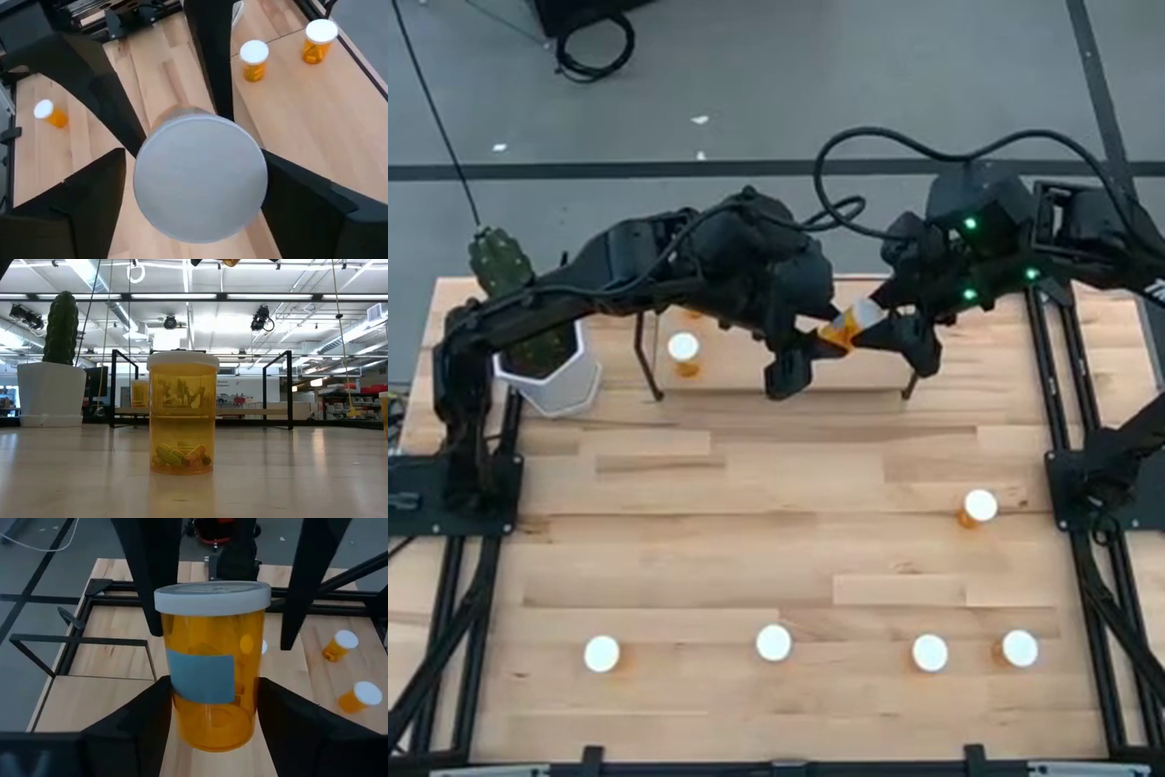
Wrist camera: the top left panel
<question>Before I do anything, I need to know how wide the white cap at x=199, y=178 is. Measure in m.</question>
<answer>approx. 0.046 metres</answer>
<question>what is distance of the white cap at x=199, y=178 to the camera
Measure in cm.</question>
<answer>approx. 9.1 centimetres</answer>
